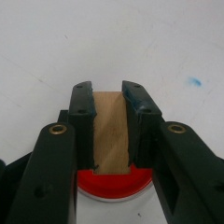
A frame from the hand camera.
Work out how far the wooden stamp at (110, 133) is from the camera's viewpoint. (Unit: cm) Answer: 9.6cm
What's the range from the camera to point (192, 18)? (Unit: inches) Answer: 8.2in
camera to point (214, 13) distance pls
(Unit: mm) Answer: 211mm
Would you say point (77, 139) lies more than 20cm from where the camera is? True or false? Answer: false
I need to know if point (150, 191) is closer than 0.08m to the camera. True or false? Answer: false
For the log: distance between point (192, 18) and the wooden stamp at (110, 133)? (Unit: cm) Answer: 17.4cm
